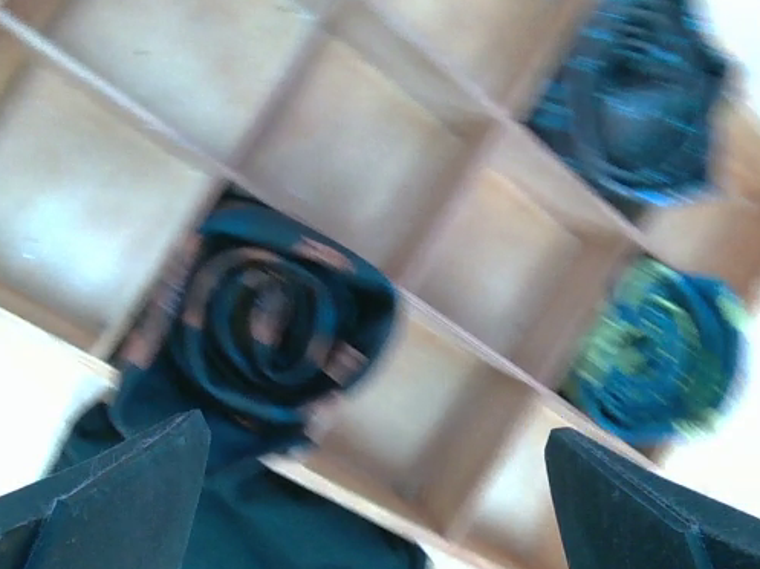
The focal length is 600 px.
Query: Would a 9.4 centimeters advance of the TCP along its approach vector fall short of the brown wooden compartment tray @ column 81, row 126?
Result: Yes.
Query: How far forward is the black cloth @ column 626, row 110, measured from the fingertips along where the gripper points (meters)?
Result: 0.168 meters.
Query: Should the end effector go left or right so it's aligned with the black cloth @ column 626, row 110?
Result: Right.
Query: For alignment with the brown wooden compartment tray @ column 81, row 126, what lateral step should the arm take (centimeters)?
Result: 12.2 centimeters to the left.
